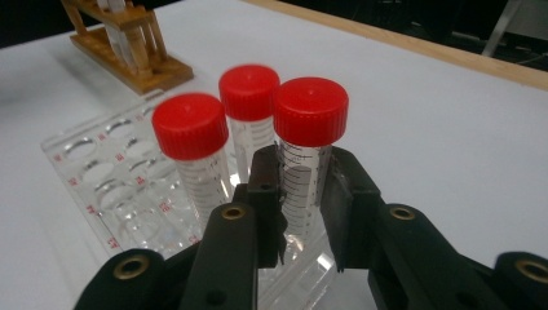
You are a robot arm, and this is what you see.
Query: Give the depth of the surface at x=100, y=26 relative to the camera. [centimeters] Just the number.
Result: 47.9
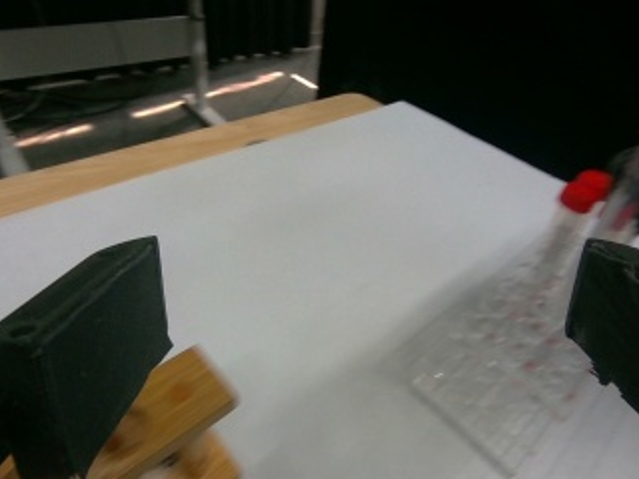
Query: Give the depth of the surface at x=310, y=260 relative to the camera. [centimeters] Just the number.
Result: 37.9
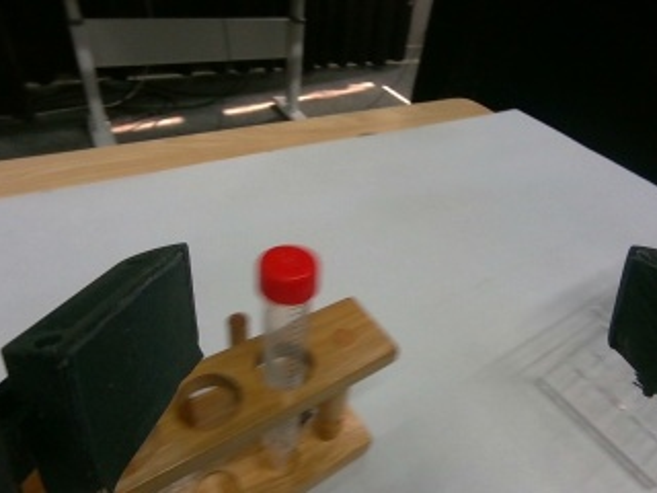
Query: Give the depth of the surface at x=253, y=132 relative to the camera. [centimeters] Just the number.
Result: 53.9
